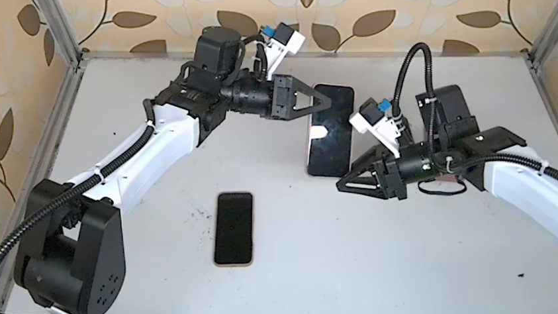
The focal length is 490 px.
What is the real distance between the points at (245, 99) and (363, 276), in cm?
41.8
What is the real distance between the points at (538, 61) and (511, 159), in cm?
79.4
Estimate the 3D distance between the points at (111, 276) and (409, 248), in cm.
60.7
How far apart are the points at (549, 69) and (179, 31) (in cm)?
94.1
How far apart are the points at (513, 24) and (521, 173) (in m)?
0.74
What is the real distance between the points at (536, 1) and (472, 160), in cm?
69.3
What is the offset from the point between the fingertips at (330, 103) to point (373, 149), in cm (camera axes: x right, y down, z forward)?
6.9, 7.2, 1.1
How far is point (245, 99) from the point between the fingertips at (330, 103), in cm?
13.7
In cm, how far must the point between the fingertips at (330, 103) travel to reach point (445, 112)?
17.1
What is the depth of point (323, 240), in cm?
92.4
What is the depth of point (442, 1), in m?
1.14
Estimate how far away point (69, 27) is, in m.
1.20
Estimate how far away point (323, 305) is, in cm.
85.3
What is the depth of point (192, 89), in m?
0.67
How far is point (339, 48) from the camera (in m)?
1.25
